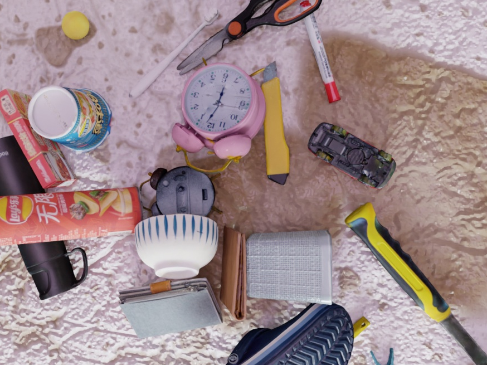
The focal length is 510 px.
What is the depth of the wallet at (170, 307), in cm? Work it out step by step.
Opposite edges: (125, 315), (216, 297)
Actual span across the line of sight ≈ 13.4 cm
Span in pixels = sqrt((216 - 125)^2 + (315 - 297)^2) = 93 px
Distance from the camera = focal length * actual span / span in pixels = 510 * 13.4 / 93 = 73.5 cm
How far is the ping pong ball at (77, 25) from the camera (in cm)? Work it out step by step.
Opposite edges: (75, 10), (75, 40)
Actual span across the line of sight ≈ 4.3 cm
Span in pixels = 40 - 10 = 30 px
Distance from the camera = focal length * actual span / span in pixels = 510 * 4.3 / 30 = 73.1 cm
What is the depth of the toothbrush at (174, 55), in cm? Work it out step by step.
Opposite edges: (129, 97), (217, 10)
Actual span across the line of sight ≈ 18.0 cm
Span in pixels = sqrt((217 - 129)^2 + (97 - 10)^2) = 124 px
Distance from the camera = focal length * actual span / span in pixels = 510 * 18.0 / 124 = 74.0 cm
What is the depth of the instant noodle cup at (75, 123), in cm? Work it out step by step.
Opposite edges: (27, 117), (111, 117)
Actual span across the line of sight ≈ 12.0 cm
Span in pixels = 111 - 27 = 84 px
Distance from the camera = focal length * actual span / span in pixels = 510 * 12.0 / 84 = 72.9 cm
